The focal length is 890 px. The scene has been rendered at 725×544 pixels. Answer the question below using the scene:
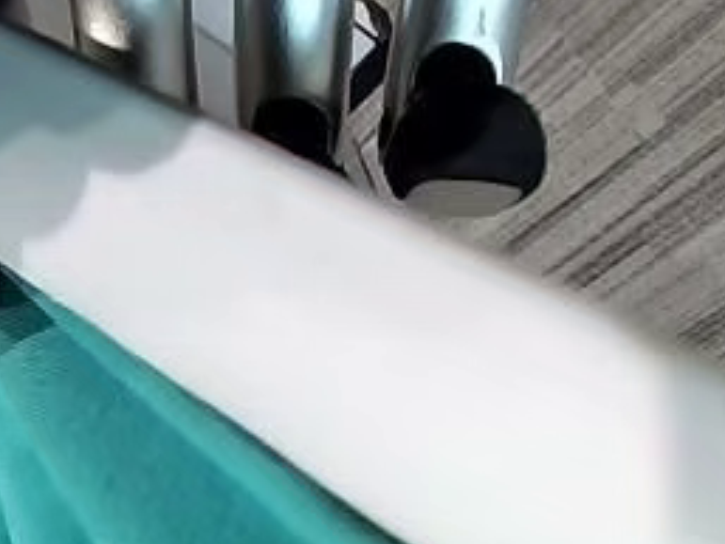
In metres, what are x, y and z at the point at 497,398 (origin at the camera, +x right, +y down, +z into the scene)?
(0.010, 0.010, 0.072)

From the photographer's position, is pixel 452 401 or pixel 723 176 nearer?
pixel 452 401

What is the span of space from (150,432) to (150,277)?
2.1 cm

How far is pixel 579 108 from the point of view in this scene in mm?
1029

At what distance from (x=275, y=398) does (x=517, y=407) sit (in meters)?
0.020

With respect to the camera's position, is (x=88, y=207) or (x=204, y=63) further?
(x=204, y=63)

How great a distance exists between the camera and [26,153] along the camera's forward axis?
84 mm

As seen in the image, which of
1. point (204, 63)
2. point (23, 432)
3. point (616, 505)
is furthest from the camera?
point (204, 63)

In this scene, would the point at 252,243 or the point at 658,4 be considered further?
the point at 658,4

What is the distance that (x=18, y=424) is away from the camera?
10.1 centimetres

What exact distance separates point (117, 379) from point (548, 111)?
39.74 inches

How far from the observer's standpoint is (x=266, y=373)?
7.7 centimetres

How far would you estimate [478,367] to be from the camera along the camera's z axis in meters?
0.073

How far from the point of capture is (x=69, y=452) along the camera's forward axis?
0.313ft

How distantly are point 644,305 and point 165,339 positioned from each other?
85.5cm

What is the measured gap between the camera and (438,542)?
0.239ft

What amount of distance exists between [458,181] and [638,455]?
44 millimetres

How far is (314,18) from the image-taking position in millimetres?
107

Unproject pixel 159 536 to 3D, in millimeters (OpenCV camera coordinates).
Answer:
(-22, 29, 92)

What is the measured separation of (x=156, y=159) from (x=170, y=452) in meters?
0.032

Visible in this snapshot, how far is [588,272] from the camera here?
94.0cm

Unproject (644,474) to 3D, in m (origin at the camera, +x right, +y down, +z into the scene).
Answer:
(0.020, 0.015, 0.068)

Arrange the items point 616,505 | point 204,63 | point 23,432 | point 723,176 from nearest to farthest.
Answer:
point 616,505 < point 23,432 < point 204,63 < point 723,176
